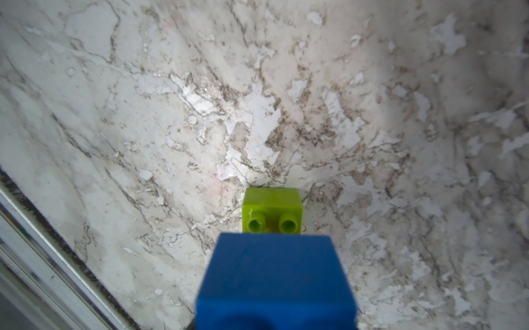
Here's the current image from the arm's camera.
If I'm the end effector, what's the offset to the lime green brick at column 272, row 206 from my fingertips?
Right: 0.3 centimeters, up: 2.7 centimeters and forward: 1.3 centimeters.
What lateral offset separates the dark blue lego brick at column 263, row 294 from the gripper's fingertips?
Left: 0.1 centimeters.
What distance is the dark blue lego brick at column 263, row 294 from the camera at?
About 5.2 centimeters.
